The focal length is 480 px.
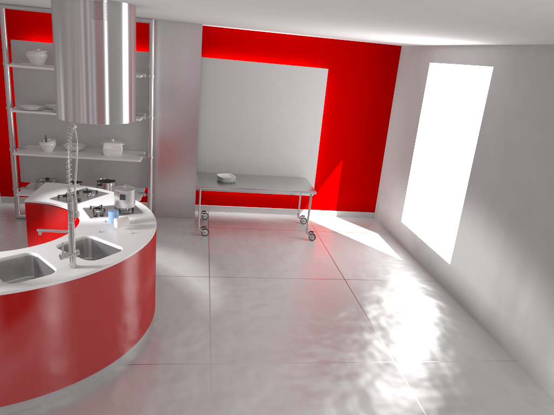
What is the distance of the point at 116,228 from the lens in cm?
384

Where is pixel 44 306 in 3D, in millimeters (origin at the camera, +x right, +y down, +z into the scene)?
(-1419, 603, 2930)

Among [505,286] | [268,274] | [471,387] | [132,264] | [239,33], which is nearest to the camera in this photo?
[132,264]

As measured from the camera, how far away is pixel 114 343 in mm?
3446

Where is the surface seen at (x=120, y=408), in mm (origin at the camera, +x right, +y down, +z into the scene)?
(-1039, 1333, 3181)

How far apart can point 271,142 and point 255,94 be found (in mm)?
695

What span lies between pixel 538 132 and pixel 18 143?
5.97 metres

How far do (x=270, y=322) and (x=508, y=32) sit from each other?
297 cm

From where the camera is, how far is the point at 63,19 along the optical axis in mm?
3664

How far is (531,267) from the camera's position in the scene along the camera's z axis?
4.00 meters

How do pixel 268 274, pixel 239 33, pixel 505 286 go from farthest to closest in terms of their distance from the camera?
pixel 239 33
pixel 268 274
pixel 505 286

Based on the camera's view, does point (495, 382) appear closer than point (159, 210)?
Yes

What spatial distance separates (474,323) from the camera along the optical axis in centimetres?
468

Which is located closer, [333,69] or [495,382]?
[495,382]

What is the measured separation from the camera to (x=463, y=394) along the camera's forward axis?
3.64 m

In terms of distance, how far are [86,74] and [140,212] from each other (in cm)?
123

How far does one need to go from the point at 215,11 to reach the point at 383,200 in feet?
14.2

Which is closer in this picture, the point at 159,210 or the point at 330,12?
the point at 330,12

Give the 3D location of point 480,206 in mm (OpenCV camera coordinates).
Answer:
(2015, -8, 4746)

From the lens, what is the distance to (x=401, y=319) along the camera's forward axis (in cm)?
464

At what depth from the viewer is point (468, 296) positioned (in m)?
4.89

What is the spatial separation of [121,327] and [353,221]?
4557mm

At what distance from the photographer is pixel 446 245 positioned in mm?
5857
